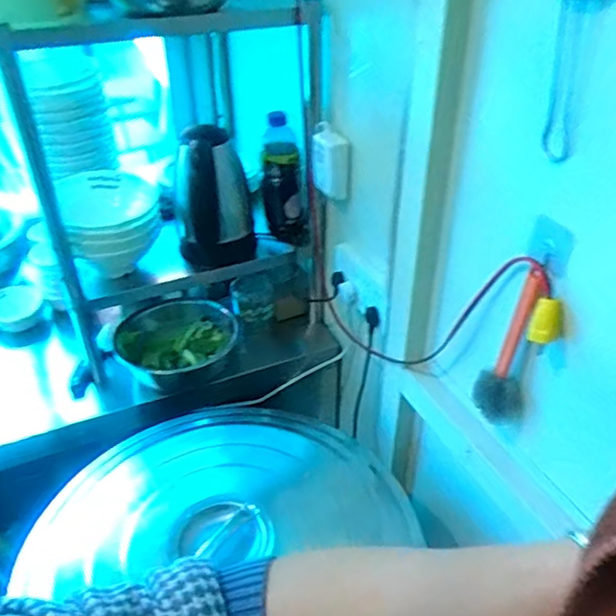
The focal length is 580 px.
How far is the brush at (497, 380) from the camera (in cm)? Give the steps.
Opposite edges: (534, 263), (494, 423)
Physical size parallel to the image plane ≈ 19.4 cm
Size in the image = √((534 - 494)² + (423 - 263)²) = 165 px
Distance = focal length × physical size / size in the image = 580 × 19.4 / 165 = 68.2 cm
